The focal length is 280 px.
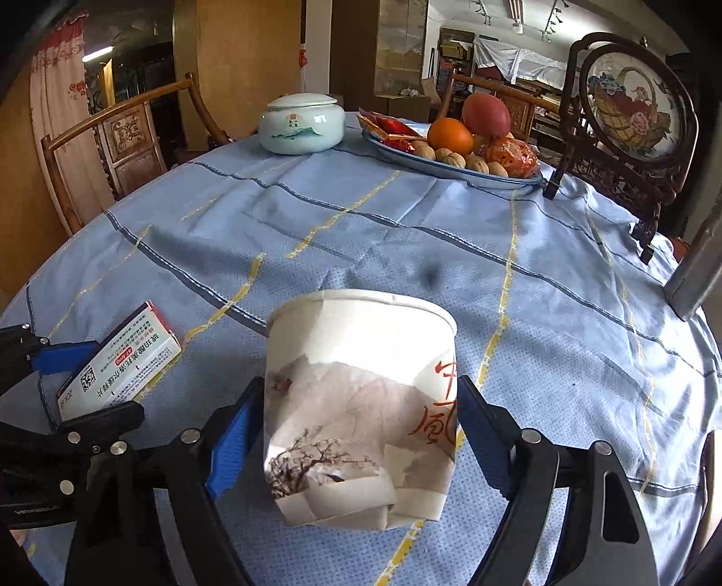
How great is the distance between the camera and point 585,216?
1.024 ft

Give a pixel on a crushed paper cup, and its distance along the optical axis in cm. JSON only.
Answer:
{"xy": [361, 405], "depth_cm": 8.1}

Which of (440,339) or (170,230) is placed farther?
(170,230)

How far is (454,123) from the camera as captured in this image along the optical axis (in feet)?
1.046

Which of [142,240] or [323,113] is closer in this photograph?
[142,240]

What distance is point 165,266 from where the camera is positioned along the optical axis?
0.182m

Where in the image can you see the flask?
[695, 275]

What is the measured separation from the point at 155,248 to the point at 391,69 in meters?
2.570

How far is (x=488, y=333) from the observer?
0.514ft

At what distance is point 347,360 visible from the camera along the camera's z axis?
8.6 centimetres

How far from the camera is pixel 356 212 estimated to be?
0.794 ft

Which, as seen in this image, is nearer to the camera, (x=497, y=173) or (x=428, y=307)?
(x=428, y=307)

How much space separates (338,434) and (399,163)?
0.342 m

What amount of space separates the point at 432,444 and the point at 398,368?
1.14 inches

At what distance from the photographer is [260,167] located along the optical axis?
1.049 ft

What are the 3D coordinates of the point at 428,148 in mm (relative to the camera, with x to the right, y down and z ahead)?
(87, -210, 316)

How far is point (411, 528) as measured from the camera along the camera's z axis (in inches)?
3.44

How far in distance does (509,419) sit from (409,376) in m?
0.038

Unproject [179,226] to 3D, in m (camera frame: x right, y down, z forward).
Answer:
(-0.175, -0.076, 0.215)
